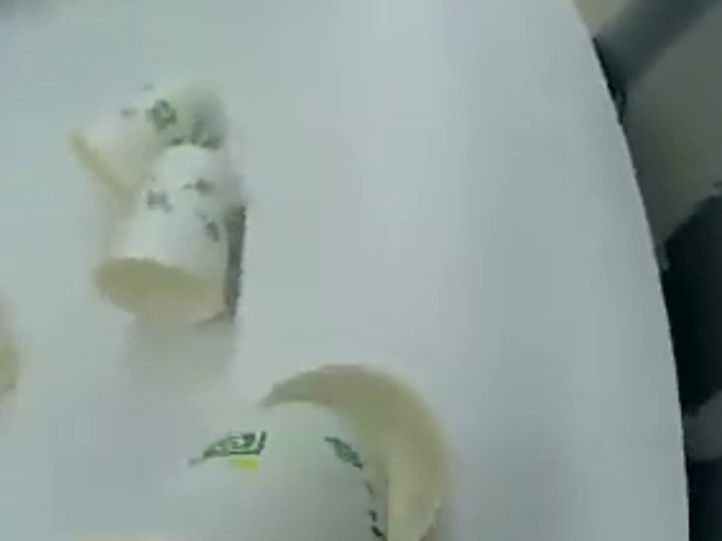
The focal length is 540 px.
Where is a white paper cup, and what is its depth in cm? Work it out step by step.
Position in the image: (381, 412)
Endpoints: (318, 367), (436, 515)
Size in the image = sqrt((436 - 318)^2 + (515 - 367)^2) = 189 px
Physical size: about 6.2 cm
Depth = focal length * physical size / size in the image = 540 * 6.2 / 189 = 17.7 cm
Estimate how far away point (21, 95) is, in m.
0.40
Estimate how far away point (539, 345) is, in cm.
28.1
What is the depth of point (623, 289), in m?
0.29
